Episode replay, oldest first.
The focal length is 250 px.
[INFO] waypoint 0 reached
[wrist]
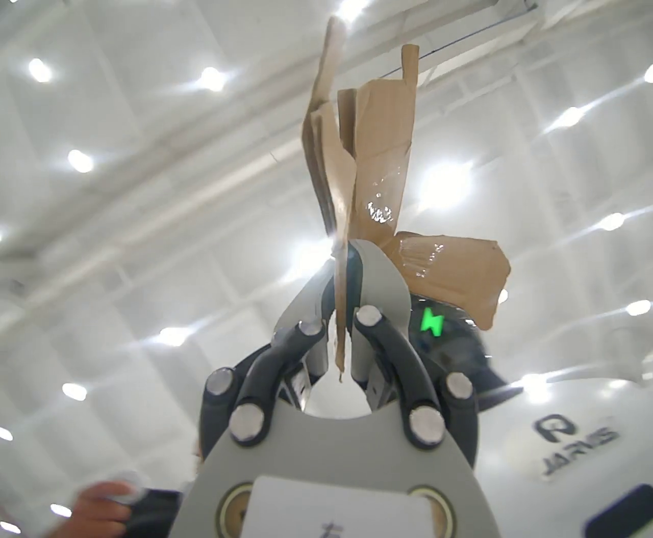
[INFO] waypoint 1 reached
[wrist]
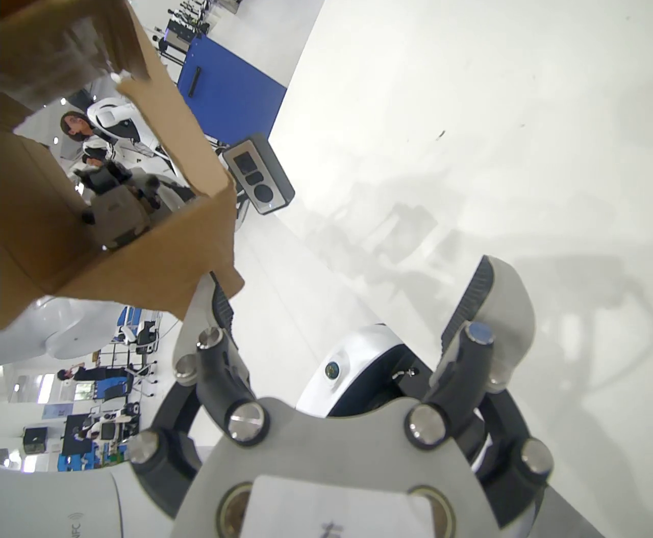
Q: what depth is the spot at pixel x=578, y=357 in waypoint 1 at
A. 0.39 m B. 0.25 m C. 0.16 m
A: C
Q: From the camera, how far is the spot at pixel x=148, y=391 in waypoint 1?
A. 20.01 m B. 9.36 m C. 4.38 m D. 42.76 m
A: C
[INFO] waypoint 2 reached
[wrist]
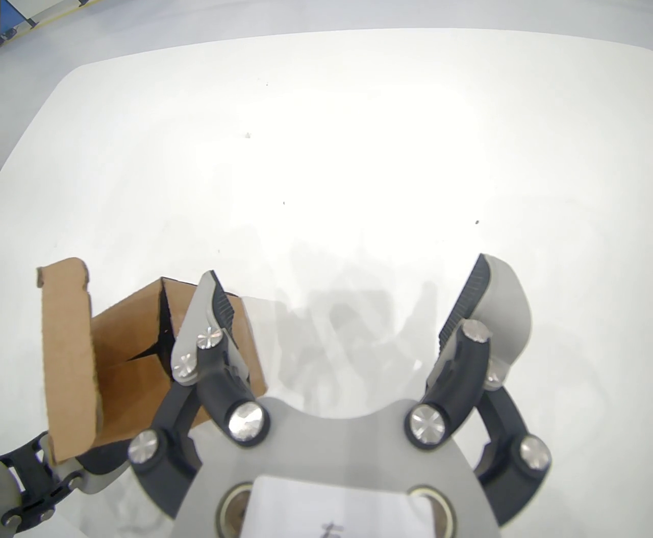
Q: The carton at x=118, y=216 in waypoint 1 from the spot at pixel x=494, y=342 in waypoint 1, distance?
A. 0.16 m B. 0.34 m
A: A
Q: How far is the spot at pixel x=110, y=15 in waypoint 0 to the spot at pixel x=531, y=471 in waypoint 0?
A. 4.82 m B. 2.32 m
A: A
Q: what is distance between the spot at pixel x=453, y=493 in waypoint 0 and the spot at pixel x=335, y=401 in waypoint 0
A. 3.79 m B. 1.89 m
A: A
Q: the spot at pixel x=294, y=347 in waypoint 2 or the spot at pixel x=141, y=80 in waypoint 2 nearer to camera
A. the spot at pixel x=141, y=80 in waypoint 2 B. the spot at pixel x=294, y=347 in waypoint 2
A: B
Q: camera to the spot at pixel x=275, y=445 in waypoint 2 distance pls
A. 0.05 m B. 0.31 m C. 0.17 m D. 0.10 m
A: A
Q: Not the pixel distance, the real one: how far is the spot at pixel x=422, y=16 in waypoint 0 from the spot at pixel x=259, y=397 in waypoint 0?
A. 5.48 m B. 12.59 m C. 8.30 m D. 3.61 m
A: A
